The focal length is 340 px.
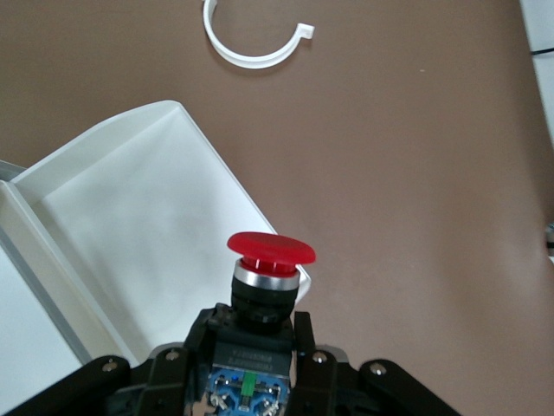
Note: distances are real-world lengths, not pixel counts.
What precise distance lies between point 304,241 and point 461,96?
36.0 centimetres

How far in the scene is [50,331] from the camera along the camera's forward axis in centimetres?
28.0

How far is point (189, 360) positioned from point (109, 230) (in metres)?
0.297

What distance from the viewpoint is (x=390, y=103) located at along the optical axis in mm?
550

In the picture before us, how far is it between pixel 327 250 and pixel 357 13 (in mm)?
401

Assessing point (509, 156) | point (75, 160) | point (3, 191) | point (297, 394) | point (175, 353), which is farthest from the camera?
point (509, 156)

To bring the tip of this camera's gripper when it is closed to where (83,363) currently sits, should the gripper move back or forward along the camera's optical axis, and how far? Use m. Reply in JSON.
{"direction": "forward", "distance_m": 0.114}

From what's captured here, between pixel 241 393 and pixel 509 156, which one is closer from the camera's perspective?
pixel 241 393

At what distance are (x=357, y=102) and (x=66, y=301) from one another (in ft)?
1.579

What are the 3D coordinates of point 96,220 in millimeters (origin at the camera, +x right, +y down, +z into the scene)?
(-202, 12, 368)

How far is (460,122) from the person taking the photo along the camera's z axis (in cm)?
55.3

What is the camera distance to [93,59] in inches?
20.97

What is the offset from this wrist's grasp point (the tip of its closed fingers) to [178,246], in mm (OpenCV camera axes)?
(-100, -19, 206)

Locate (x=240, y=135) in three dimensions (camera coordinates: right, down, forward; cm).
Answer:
(-6.2, -11.8, 53.5)

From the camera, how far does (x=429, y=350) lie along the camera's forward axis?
1.705ft

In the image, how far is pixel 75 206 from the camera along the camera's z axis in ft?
1.208

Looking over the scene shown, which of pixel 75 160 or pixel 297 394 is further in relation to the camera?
pixel 75 160

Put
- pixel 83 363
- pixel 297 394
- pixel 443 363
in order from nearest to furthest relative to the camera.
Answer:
pixel 297 394 < pixel 83 363 < pixel 443 363

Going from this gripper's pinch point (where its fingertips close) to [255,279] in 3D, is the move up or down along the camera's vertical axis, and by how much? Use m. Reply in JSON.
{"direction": "up", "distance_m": 0.031}

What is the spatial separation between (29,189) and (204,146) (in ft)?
0.605

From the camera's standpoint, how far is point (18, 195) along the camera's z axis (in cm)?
32.4

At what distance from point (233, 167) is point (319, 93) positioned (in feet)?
0.613

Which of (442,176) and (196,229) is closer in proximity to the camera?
(196,229)

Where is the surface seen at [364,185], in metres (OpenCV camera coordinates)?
(0.137, -0.038, 0.537)

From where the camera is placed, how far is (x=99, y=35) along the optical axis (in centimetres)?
53.7

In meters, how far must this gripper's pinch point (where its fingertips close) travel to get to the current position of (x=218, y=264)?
0.211

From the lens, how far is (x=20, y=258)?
297 millimetres
